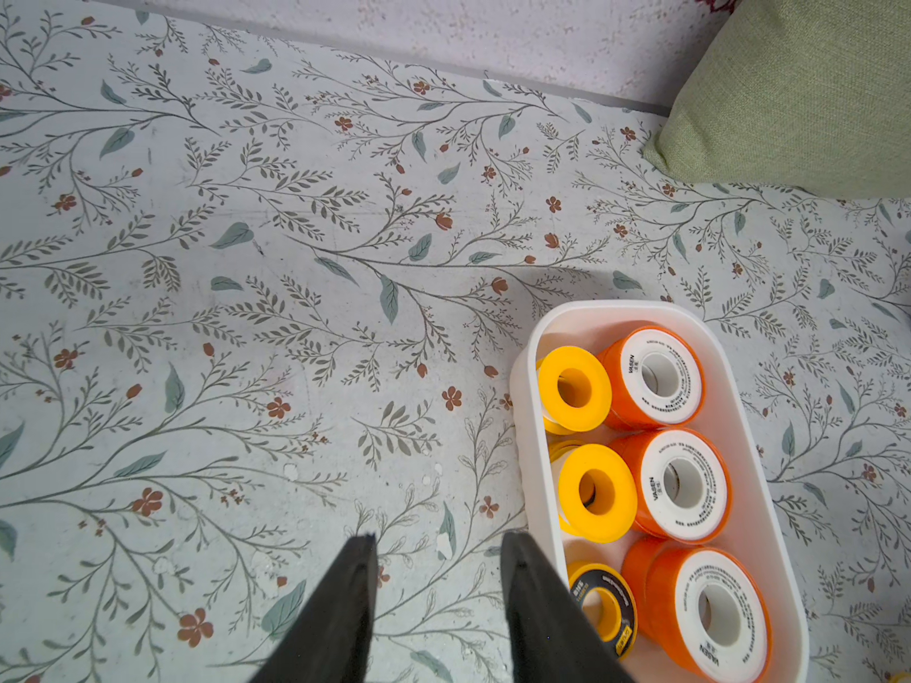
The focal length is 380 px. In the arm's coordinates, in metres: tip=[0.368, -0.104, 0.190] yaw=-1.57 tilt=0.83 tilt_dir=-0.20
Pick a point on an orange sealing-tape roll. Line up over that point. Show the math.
Orange sealing-tape roll: at (652, 366)
Going straight down, the gripper lands at: (395, 507)
Offset right in the picture ~ 0.191 m
Offset up in the picture ~ 0.095 m
Picture right, in the arm's axes = (cos(yaw), sin(yaw)) = (cos(-1.57), sin(-1.57)) = (0.001, -1.000)
Picture up, in the arm's axes = (-sin(yaw), cos(yaw)) = (1.000, 0.001)
Move = offset right * picture right + offset up * picture up = 0.191 * (0.001, -1.000) + 0.095 * (1.000, 0.001) = (0.095, -0.191) m
Goal = tip + move = (0.368, -0.104) + (0.095, -0.191) = (0.463, -0.295) m
Length of the move = sqrt(0.095**2 + (-0.191)**2) = 0.213 m
Already lined up (within 0.02 m)? 0.213 >= 0.02, so no
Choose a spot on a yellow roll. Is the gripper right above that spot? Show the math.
Yellow roll: at (573, 378)
Going straight down, the gripper lands at: (395, 507)
Offset right in the picture ~ 0.125 m
Offset up in the picture ~ 0.084 m
Picture right, in the arm's axes = (cos(yaw), sin(yaw)) = (cos(-1.57), sin(-1.57)) = (0.001, -1.000)
Picture up, in the arm's axes = (-sin(yaw), cos(yaw)) = (1.000, 0.001)
Move = offset right * picture right + offset up * picture up = 0.125 * (0.001, -1.000) + 0.084 * (1.000, 0.001) = (0.084, -0.125) m
Goal = tip + move = (0.368, -0.104) + (0.084, -0.125) = (0.452, -0.229) m
Length of the move = sqrt(0.084**2 + (-0.125)**2) = 0.151 m
Lined up (within 0.02 m)? 0.151 >= 0.02, so no
